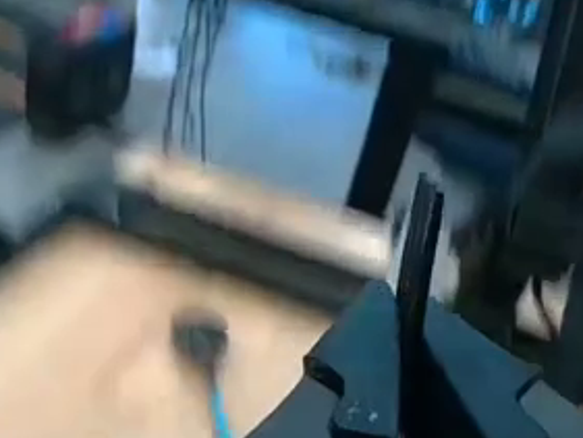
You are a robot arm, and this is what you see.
* **the surface at (x=270, y=98)/the surface at (x=384, y=28) farther from lens:** surface at (x=270, y=98)
* **the surface at (x=511, y=374)/the surface at (x=54, y=270) farther from lens:** surface at (x=54, y=270)
* **the surface at (x=391, y=204)/the surface at (x=252, y=299) farther from lens:** surface at (x=391, y=204)
* **camera range to the surface at (x=378, y=412) (inches):** 2.6
* **the surface at (x=378, y=412) → the surface at (x=270, y=98) length (inches):** 127.2
